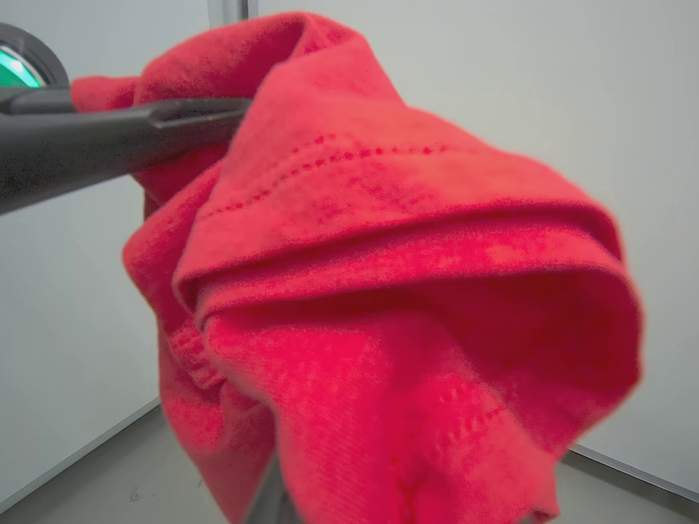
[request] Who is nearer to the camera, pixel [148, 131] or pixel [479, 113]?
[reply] Pixel [148, 131].
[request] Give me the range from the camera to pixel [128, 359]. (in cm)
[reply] 60.3cm.
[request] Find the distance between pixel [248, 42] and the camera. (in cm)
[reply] 11.5cm.
